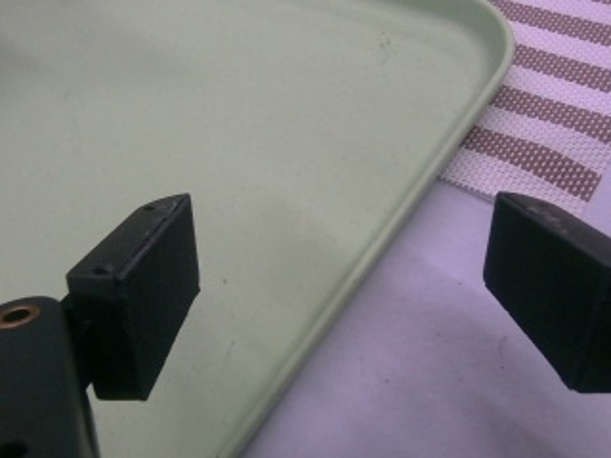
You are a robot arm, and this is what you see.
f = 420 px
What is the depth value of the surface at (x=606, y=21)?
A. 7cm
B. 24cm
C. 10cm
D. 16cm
D. 16cm

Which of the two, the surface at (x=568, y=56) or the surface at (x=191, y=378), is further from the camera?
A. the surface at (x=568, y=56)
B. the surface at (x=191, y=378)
A. the surface at (x=568, y=56)

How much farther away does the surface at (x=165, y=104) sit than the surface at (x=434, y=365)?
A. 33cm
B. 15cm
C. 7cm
C. 7cm

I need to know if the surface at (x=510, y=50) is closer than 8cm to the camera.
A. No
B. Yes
A. No

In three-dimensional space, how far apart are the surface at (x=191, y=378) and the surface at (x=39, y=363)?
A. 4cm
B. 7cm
B. 7cm

